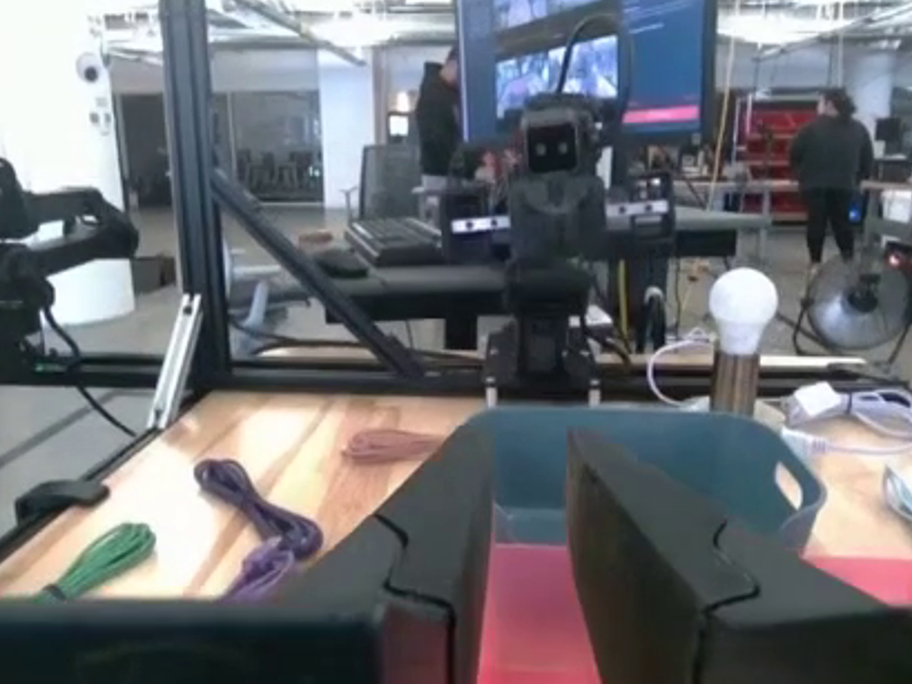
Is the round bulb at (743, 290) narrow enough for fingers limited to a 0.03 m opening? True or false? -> False.
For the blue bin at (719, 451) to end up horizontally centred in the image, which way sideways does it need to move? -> Left.
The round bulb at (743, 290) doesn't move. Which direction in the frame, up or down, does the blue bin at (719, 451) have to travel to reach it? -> Up.
